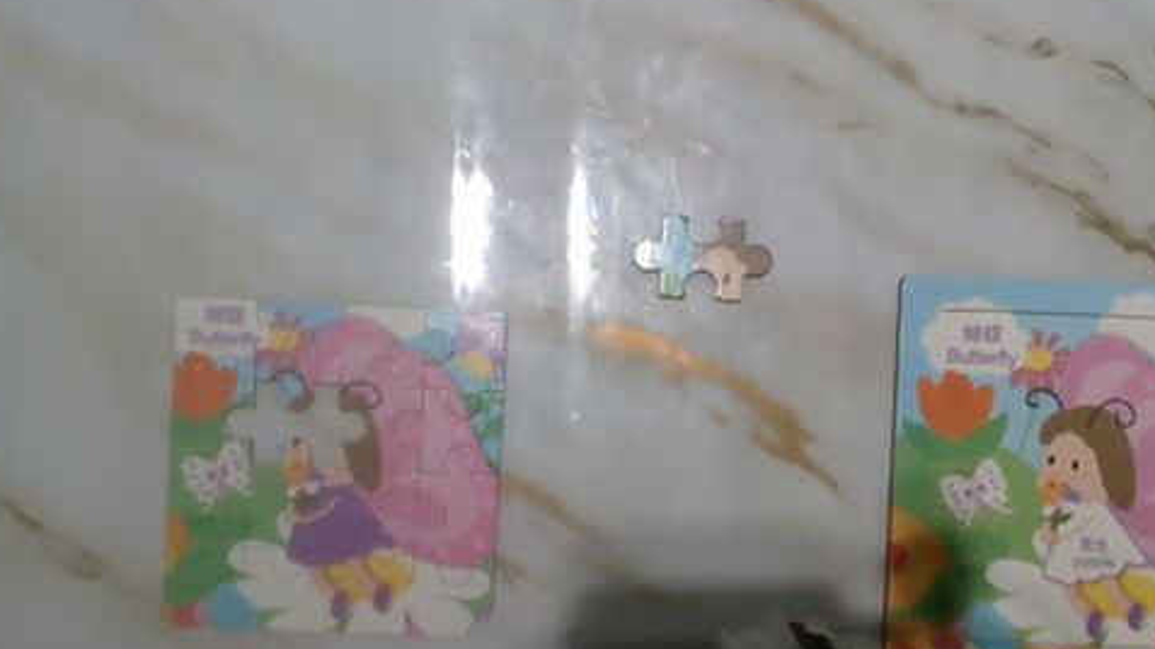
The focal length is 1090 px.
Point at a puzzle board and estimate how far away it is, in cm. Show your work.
Pixel: (335, 398)
Edges: (171, 461), (495, 476)
Size in pixels = sqrt((495 - 171)^2 + (476 - 461)^2) = 324 px
True size: about 11.9 cm
Depth = focal length * true size / size in pixels = 1090 * 11.9 / 324 = 40.0 cm
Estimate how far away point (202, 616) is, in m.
0.406
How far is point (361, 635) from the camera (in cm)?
40.7
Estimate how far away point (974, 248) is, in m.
0.411
